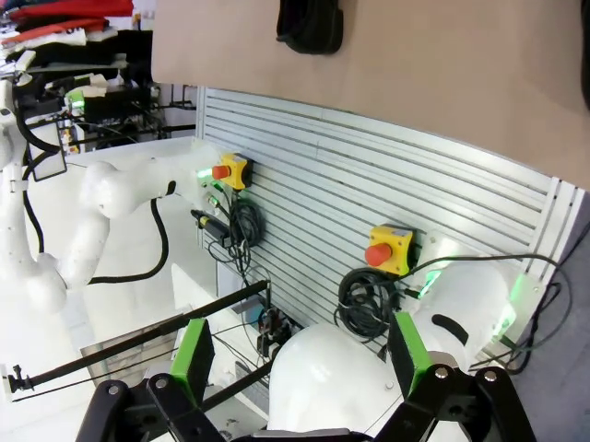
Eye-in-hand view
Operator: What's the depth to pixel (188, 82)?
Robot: I'd say 77.9 cm.
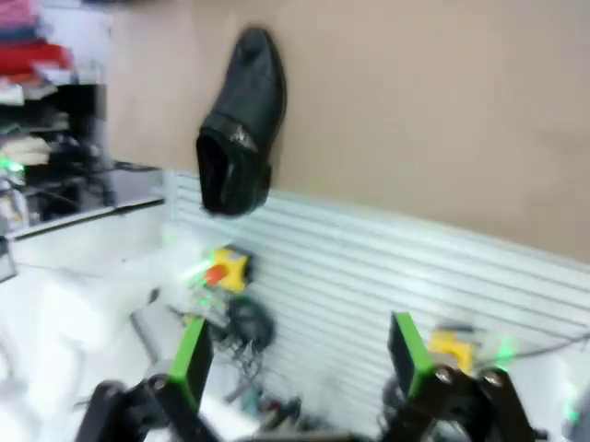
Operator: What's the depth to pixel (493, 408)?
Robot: I'd say 7.6 cm.
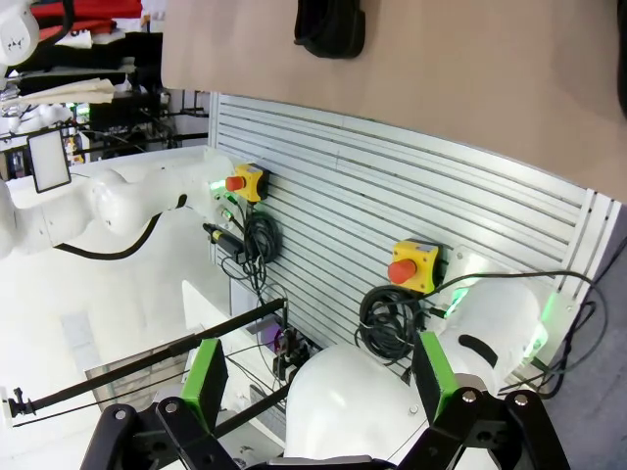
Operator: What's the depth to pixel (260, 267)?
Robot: I'd say 97.4 cm.
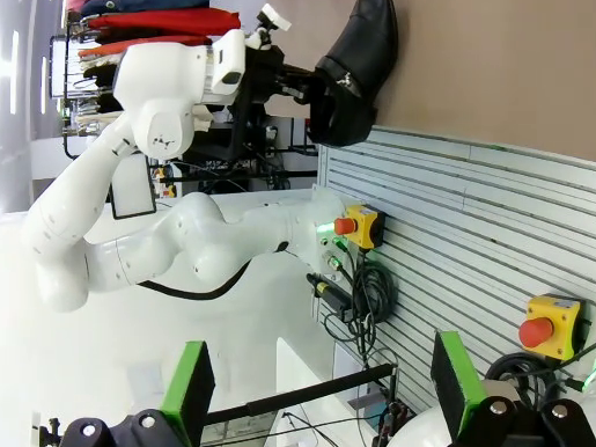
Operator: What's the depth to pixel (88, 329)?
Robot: I'd say 121.4 cm.
